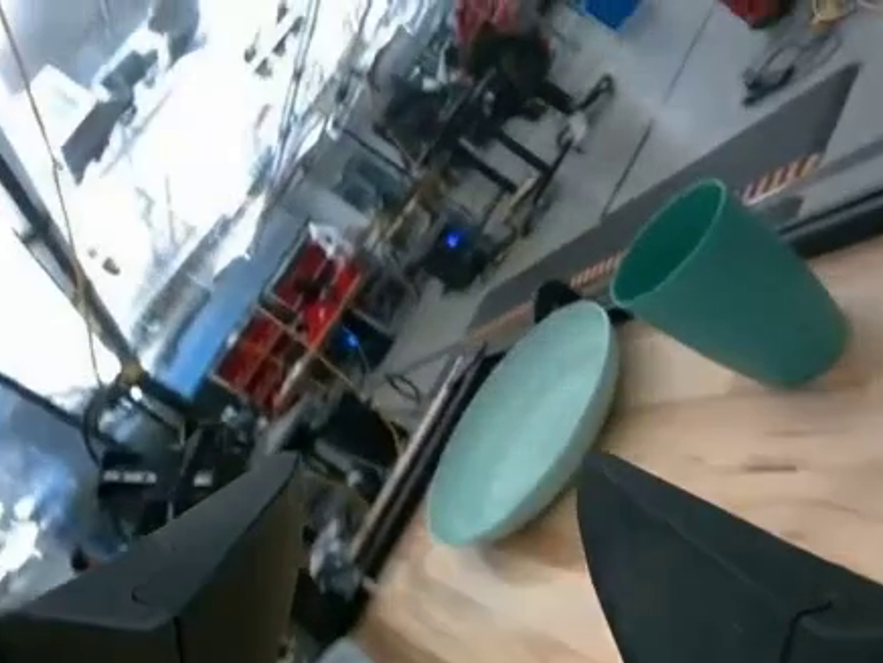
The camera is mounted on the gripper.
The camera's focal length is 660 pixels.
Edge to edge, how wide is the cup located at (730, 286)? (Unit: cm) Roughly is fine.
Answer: 7 cm
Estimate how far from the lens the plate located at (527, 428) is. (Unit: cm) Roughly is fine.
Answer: Its depth is about 64 cm.
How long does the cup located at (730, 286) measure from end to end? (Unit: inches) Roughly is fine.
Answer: About 5 in.
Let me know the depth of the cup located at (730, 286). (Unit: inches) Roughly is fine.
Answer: 13 in, roughly.
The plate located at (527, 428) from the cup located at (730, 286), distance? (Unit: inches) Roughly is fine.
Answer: ~13 in
